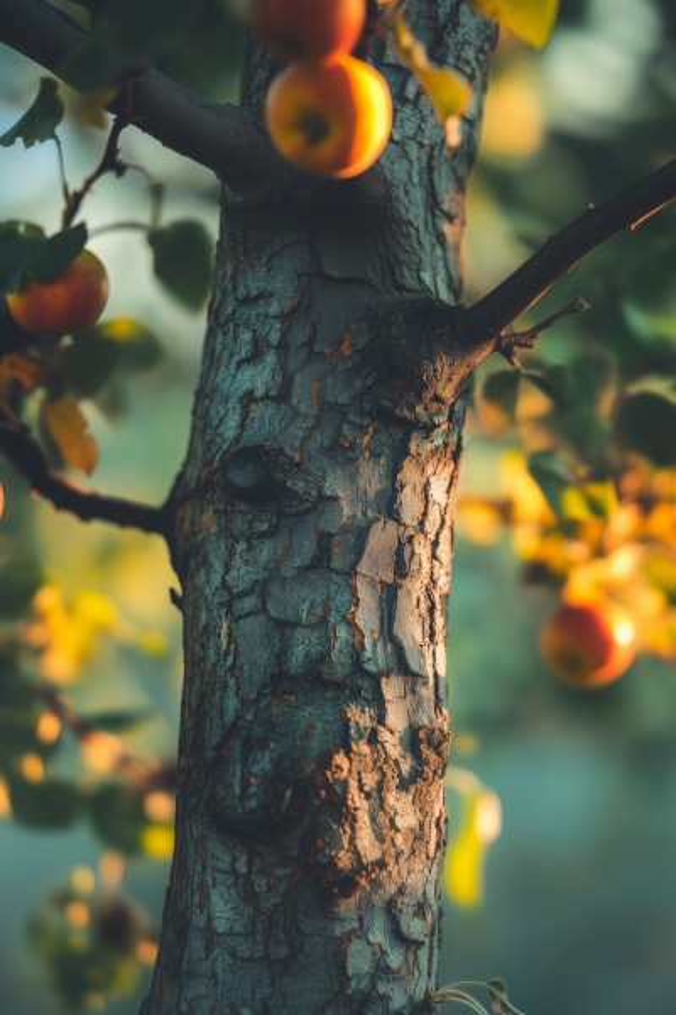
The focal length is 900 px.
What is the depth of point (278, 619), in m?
0.430
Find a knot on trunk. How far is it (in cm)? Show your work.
Position in the image: (419, 361)
Edges: (418, 300), (423, 427)
Size in pixels = sqrt((423 - 418)^2 + (427 - 300)^2) = 127 px
Physical size: about 6.4 cm
Distance from the camera = focal length * physical size / size in pixels = 900 * 6.4 / 127 = 45.4 cm
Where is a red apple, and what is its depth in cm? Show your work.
Position in the image: (63, 298)
Edges: (16, 320), (107, 278)
Size in pixels = sqrt((107 - 16)^2 + (320 - 278)^2) = 100 px
Physical size: about 6.3 cm
Distance from the camera = focal length * physical size / size in pixels = 900 * 6.3 / 100 = 56.7 cm
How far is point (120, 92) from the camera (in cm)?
42.9
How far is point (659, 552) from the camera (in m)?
0.781
